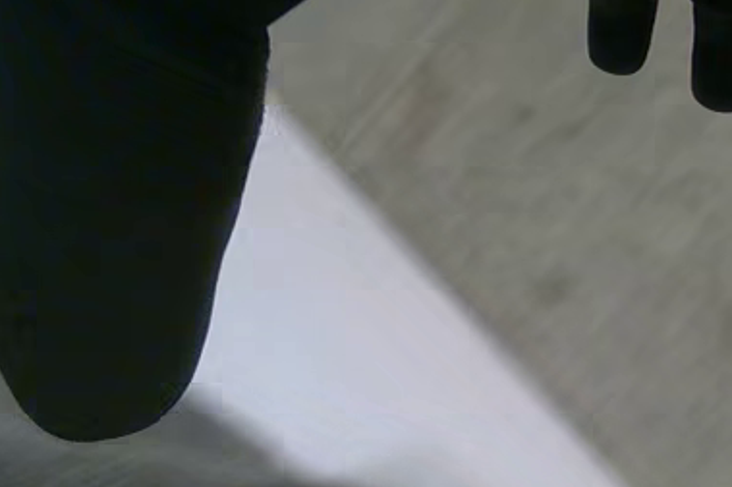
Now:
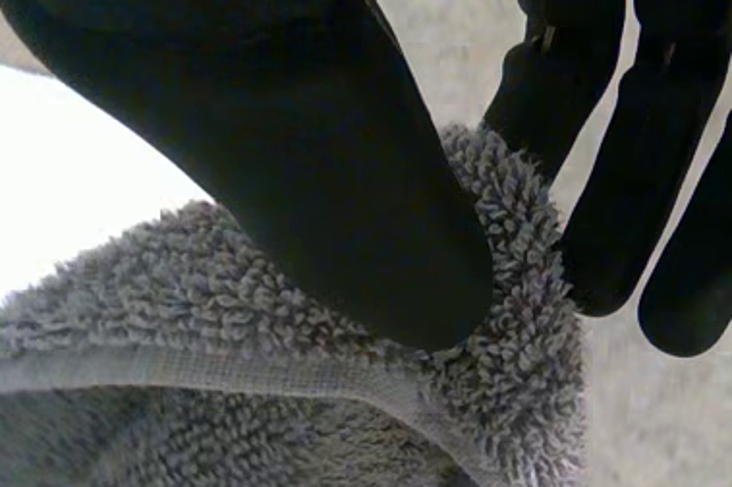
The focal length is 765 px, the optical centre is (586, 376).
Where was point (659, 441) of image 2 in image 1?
[680, 200]
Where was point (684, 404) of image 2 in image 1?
[699, 151]
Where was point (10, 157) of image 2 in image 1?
out of view
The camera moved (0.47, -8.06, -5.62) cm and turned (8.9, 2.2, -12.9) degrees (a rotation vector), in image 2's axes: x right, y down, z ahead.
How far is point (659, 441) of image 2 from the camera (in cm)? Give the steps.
Match in image 1: (680, 200)
Lens distortion: small
With the camera's turn undone = (680, 200) rotated by (-8.9, -2.2, 12.9) degrees = (672, 343)
Disparity in y = 343 - 441 = -98 px
Pixels from centre = 343 - 376 = -33 px
Depth = (focal length * move down - pixels from centre * move ahead) / disparity = (765 * (-8.06) - (-33) * (-5.62)) / (-98) = (-6165.9 - 185.46) / (-98) = -6351.36 / (-98) = 64.8 cm
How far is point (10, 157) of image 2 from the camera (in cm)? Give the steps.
Match in image 1: out of view, so can't triangulate
Depth ~ 44.9 cm
